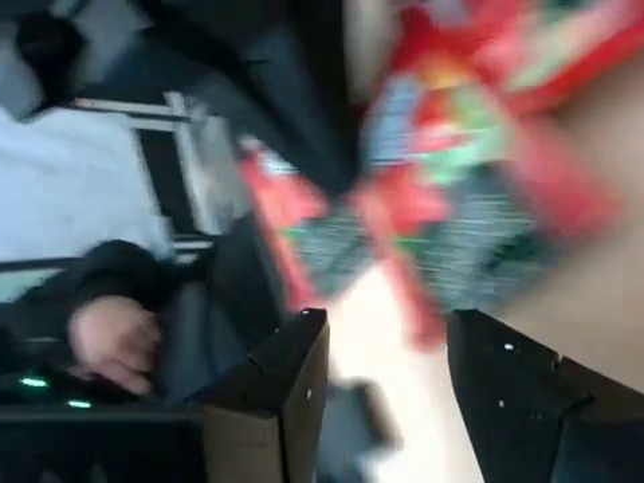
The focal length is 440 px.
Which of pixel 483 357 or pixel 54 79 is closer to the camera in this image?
pixel 483 357

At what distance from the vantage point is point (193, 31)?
139 mm

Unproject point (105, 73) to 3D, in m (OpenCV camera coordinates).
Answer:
(-0.066, -0.051, 0.136)

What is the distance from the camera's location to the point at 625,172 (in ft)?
0.31

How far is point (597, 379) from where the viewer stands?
65mm

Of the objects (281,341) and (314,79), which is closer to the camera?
(281,341)

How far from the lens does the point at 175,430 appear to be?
37 millimetres

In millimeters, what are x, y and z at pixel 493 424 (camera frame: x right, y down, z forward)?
(32, 34, 79)

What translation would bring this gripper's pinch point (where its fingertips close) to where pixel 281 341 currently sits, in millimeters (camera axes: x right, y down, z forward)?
(-24, 0, -24)

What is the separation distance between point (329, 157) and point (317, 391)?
0.249 feet

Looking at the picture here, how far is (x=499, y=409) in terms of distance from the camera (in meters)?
0.08

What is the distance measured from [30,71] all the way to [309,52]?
0.08 meters

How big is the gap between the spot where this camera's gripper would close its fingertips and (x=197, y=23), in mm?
108

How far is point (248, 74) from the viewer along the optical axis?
0.14m

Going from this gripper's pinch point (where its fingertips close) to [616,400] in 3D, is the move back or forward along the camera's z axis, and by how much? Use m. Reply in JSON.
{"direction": "back", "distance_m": 0.049}

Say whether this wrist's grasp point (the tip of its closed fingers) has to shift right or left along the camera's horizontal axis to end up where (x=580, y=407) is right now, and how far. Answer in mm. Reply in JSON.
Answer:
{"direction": "right", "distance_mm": 19}

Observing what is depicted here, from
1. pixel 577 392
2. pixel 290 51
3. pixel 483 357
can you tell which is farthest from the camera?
pixel 290 51

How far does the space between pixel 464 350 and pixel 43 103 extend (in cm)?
14.8

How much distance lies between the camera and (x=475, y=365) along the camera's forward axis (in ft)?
0.28

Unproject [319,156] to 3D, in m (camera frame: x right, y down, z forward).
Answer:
(0.000, -0.027, 0.139)

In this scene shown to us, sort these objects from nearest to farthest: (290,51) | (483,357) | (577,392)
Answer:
(577,392)
(483,357)
(290,51)

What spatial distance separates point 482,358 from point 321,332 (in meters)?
0.03

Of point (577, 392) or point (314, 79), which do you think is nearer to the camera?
point (577, 392)

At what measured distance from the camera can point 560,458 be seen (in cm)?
5.9

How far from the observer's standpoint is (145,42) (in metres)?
0.13

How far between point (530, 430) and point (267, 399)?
0.135ft

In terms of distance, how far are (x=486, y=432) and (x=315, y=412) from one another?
3.3 cm
